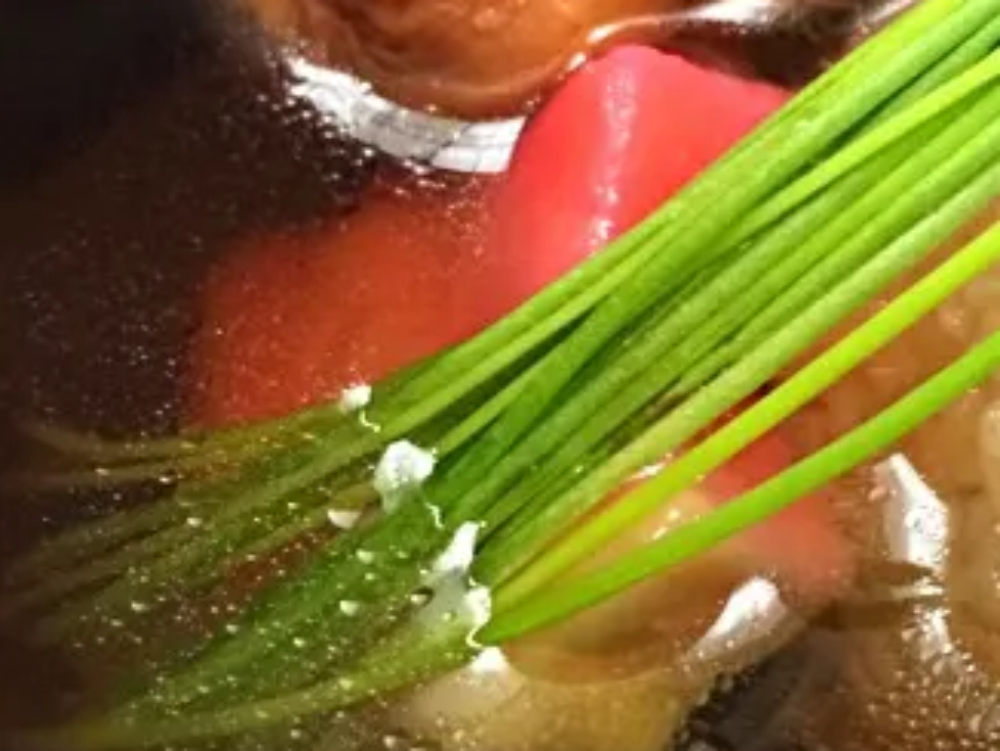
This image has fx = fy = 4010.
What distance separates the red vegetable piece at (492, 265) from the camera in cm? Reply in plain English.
The distance from the camera to the red vegetable piece at (492, 265) is 15.6cm.
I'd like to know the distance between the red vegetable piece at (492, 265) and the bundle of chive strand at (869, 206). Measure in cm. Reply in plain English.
The segment joining the red vegetable piece at (492, 265) and the bundle of chive strand at (869, 206) has a length of 2.1cm.
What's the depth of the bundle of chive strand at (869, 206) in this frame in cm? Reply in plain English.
The estimated depth of the bundle of chive strand at (869, 206) from the camera is 14.2cm.
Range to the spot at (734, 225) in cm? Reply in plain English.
Seen from the camera, the spot at (734, 225) lies at a depth of 14.3cm.
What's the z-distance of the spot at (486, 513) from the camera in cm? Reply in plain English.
Looking through the camera, the spot at (486, 513) is about 14.4cm away.
